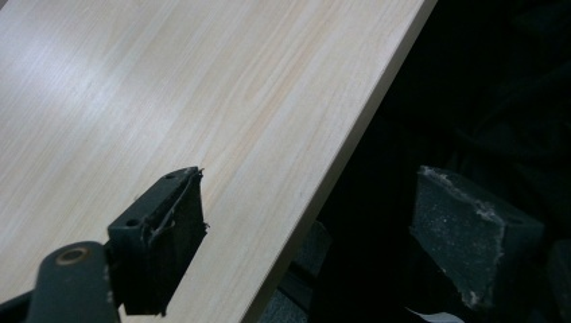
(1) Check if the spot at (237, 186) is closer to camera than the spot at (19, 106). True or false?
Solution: true
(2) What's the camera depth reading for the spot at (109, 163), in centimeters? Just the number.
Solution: 19.9
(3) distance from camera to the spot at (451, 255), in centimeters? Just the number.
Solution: 7.7
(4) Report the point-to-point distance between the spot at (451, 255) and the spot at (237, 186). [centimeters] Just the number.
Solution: 10.1
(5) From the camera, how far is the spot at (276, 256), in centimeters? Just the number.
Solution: 12.9
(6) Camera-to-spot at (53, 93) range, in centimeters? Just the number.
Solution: 27.1
